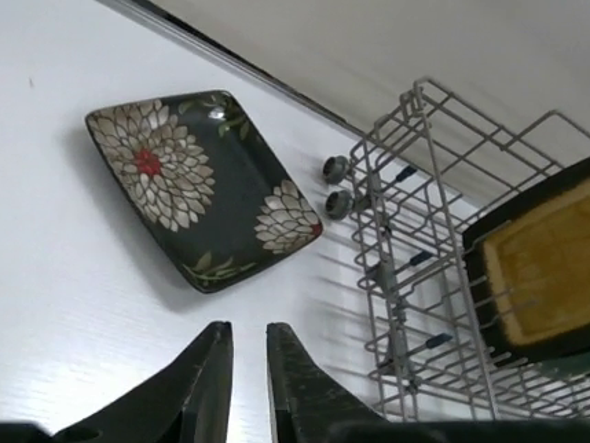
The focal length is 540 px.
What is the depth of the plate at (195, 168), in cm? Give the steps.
Physical span ≈ 19.2 cm
Edge pixels: (149, 101), (264, 268)
Span in the image = sqrt((264 - 149)^2 + (268 - 101)^2) = 203 px
Distance = focal length * physical span / span in the image = 540 * 19.2 / 203 = 51.1 cm
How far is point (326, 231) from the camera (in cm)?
60.2
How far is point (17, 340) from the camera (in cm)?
36.5
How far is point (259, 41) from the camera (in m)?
0.652
